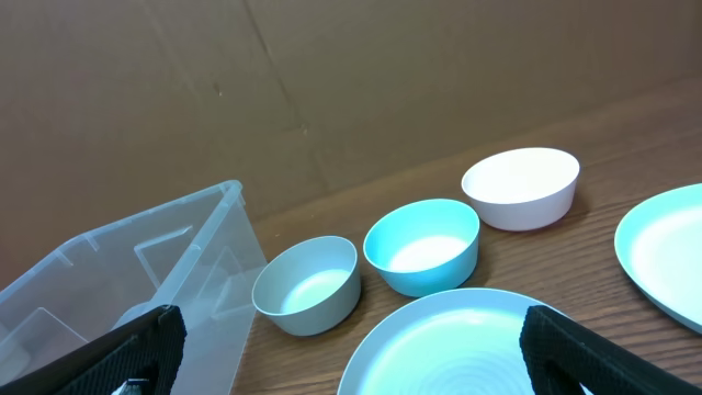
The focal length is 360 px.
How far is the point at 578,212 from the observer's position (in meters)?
0.36

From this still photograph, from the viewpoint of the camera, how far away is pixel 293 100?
1.895 feet

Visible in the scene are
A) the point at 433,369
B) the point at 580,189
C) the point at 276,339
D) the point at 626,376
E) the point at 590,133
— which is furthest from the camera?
the point at 590,133

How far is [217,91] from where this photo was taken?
0.57 m

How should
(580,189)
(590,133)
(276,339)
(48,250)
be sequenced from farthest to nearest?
(48,250), (590,133), (580,189), (276,339)

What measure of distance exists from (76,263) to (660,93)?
0.84m

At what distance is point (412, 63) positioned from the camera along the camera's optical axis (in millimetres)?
545

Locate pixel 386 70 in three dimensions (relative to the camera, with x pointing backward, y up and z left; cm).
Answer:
(-55.1, 19.4, -6.0)

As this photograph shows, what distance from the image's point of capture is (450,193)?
1.605ft

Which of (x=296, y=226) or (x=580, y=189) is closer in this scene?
(x=580, y=189)

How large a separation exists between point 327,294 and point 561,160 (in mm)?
301

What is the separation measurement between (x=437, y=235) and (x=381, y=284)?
0.288 ft

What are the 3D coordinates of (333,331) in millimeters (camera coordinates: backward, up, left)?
(-345, -132, 13)

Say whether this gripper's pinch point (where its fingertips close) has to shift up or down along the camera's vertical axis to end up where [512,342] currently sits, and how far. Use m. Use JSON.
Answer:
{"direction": "down", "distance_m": 0.076}

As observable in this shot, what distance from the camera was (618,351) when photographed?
0.07 m

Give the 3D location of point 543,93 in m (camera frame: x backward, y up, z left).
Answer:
(-0.555, 0.161, -0.307)

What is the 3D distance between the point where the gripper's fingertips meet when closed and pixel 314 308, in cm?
23.9

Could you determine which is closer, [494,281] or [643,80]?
[494,281]

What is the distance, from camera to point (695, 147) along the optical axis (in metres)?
0.38

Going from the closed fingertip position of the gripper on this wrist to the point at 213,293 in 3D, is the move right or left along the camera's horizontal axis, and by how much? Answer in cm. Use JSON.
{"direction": "left", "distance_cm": 12.6}

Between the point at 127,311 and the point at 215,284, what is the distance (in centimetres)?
24.8

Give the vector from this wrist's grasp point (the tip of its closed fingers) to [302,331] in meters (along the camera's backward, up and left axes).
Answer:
(-0.245, -0.095, 0.043)

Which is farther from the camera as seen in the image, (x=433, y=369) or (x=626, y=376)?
(x=433, y=369)

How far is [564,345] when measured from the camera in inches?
3.02

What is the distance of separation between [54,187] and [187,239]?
0.39 meters

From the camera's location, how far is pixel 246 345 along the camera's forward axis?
0.37 metres

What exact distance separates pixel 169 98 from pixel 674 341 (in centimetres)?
66.3
